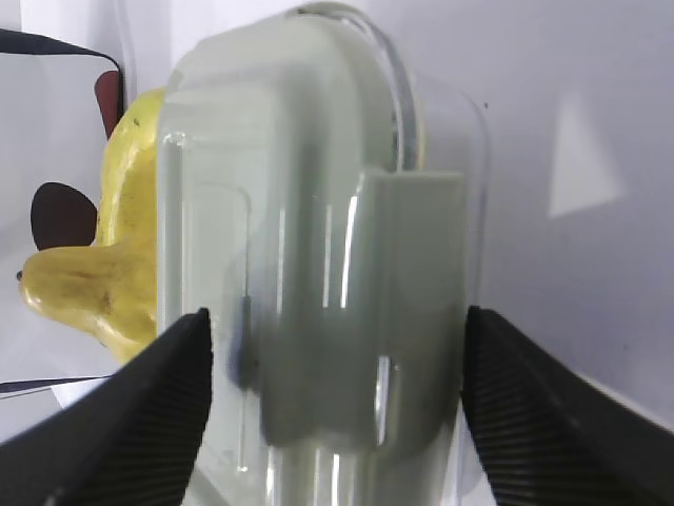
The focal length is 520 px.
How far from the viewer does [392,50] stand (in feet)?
0.505

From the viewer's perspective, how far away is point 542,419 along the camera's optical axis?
7.8cm

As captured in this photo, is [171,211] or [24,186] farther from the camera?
[24,186]

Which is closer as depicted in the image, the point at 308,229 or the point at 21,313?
the point at 308,229

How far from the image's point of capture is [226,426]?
12.2 cm

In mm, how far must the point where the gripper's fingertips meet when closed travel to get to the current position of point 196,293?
40

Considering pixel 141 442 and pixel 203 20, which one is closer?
pixel 141 442

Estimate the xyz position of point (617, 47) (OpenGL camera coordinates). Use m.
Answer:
(0.056, 0.037, -0.105)

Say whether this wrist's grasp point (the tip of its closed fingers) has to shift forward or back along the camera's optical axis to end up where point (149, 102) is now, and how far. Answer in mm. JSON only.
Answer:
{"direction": "forward", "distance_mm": 123}

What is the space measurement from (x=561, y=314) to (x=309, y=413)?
0.204 ft

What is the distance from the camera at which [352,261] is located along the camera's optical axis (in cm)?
8.7

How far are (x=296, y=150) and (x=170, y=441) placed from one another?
0.055 metres

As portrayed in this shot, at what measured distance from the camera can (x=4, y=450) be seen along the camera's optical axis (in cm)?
6.7

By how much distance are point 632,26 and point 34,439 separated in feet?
0.406

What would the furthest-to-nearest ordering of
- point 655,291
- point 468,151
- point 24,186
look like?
1. point 24,186
2. point 468,151
3. point 655,291

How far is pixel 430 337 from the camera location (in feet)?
0.304

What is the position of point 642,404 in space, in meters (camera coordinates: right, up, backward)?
(0.061, -0.035, -0.106)

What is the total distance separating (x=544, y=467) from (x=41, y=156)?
353mm

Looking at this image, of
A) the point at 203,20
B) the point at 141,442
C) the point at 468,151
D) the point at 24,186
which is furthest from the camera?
the point at 24,186

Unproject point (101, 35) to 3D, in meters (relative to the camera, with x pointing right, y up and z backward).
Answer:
(-0.188, 0.157, -0.411)

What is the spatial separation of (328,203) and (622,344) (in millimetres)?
69

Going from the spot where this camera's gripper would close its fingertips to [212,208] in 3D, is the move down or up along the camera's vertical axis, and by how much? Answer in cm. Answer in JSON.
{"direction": "up", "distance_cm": 3.2}

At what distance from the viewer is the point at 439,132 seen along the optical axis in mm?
139

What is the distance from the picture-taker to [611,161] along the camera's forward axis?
0.351 feet

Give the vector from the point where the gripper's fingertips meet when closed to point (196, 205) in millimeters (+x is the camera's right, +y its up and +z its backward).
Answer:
(-35, 33, -9)

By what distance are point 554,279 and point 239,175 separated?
0.244 feet

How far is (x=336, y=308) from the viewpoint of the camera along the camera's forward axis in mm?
90
